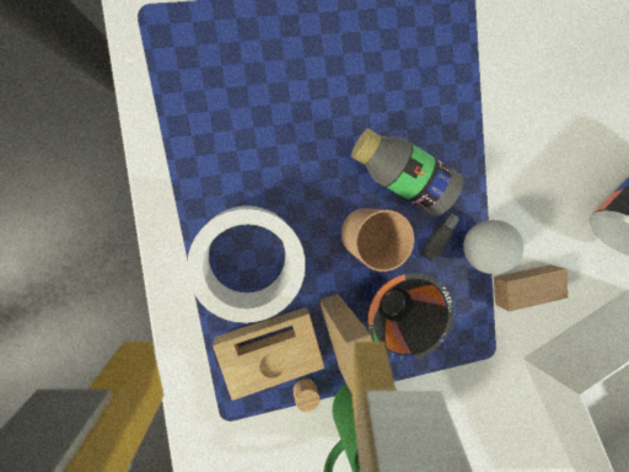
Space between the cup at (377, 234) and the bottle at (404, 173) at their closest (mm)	21 mm
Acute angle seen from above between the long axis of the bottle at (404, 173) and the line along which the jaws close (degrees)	28 deg
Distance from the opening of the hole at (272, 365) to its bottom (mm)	6 mm
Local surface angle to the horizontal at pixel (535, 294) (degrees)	0 deg
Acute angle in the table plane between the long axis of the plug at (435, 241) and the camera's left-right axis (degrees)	56 deg
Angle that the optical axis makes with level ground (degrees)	77 deg
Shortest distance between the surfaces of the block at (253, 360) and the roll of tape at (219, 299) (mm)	20 mm
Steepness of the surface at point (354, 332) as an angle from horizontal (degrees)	89 deg
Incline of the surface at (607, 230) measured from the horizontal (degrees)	90 deg
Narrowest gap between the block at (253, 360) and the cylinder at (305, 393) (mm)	15 mm
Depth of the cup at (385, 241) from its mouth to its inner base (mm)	55 mm
